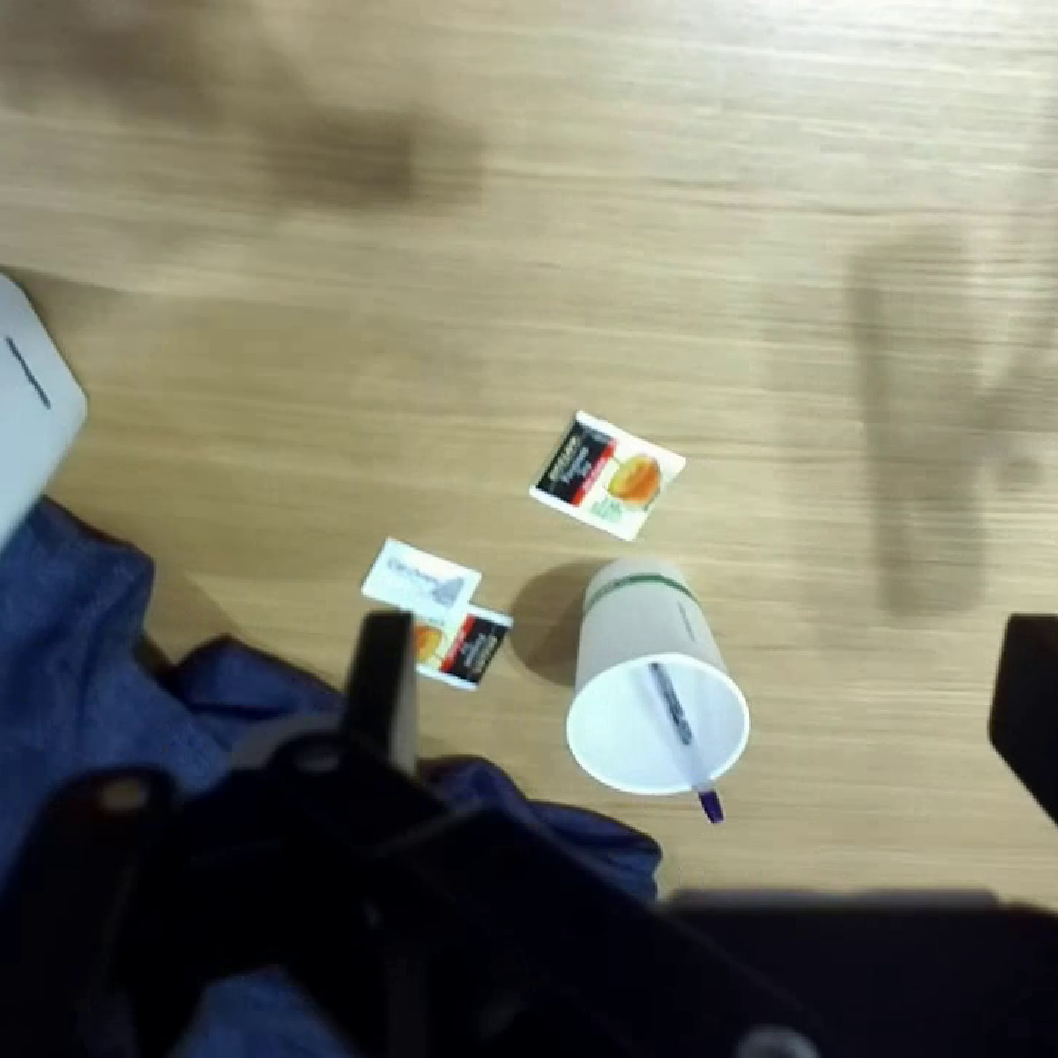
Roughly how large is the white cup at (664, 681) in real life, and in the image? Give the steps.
True size ~ 11.9 cm
Edges: (648, 794), (680, 571)
Size in pixels = sqrt((680 - 648)**2 + (794 - 571)**2) = 225 px
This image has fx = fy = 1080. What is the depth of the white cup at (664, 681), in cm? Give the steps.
Depth = focal length * true size / size in pixels = 1080 * 11.9 / 225 = 57.1 cm
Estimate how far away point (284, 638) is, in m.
0.626
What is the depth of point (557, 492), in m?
0.574
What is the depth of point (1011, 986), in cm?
8.6
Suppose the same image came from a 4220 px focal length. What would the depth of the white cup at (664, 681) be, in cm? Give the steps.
Depth = focal length * true size / size in pixels = 4220 * 11.9 / 225 = 223.2 cm
